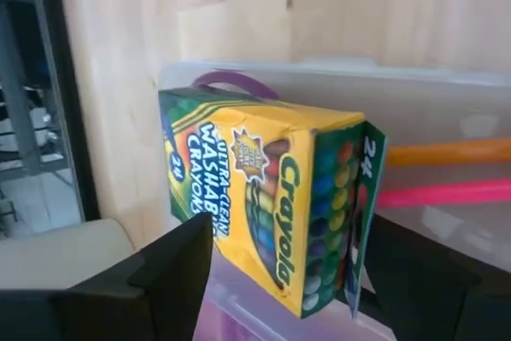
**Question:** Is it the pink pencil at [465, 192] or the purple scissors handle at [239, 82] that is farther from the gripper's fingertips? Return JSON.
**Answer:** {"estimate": "purple scissors handle"}

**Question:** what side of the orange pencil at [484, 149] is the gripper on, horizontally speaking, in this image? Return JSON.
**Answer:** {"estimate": "left"}

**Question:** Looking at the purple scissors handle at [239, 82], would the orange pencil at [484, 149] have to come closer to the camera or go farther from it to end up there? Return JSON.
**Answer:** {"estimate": "farther"}

